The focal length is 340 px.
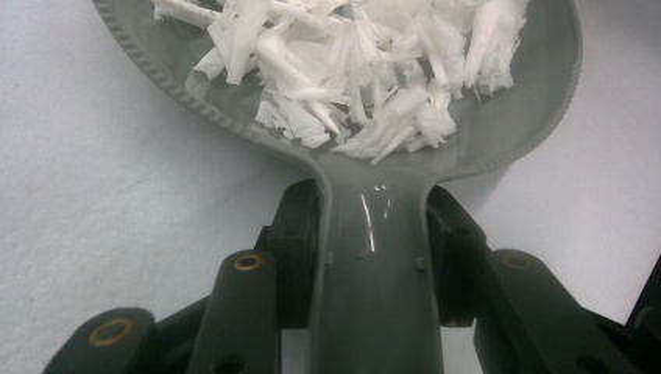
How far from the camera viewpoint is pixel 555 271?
13.7cm

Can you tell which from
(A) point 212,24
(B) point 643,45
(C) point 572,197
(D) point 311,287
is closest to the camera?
(D) point 311,287

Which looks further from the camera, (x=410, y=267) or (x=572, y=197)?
(x=572, y=197)

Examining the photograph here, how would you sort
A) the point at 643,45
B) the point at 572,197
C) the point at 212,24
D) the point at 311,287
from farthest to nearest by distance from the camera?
the point at 643,45
the point at 572,197
the point at 212,24
the point at 311,287

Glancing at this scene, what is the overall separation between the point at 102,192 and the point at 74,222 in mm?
11

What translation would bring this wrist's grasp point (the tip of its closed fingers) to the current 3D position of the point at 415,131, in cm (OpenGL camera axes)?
(1.7, 2.5, 0.8)

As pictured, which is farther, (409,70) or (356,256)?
(409,70)

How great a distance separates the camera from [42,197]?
0.10 meters

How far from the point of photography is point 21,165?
10.0 cm

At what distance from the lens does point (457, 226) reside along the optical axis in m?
0.08

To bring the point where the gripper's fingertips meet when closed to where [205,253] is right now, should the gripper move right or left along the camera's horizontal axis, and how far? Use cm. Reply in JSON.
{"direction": "left", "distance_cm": 4.9}

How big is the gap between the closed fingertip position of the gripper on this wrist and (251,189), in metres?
0.04

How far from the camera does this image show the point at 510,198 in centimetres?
14.3

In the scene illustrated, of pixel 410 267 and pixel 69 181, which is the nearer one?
pixel 410 267

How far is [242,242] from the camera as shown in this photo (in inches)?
4.31

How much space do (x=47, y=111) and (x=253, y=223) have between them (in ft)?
0.24

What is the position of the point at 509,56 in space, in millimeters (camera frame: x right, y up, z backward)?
(67, 49, -126)

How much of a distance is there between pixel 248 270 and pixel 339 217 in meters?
0.03

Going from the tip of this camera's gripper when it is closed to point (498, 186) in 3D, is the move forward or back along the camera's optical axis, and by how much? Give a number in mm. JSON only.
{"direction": "forward", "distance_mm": 30}

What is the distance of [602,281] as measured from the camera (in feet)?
0.46

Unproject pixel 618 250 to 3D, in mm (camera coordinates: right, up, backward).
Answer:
(127, -28, -148)

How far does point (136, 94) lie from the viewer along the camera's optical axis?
0.377 feet

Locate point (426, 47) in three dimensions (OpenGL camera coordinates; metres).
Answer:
(0.032, 0.047, -0.112)

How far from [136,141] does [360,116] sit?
7.4cm

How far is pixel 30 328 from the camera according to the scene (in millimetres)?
90

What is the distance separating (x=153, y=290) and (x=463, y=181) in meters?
0.12

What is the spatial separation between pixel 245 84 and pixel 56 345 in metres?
0.09
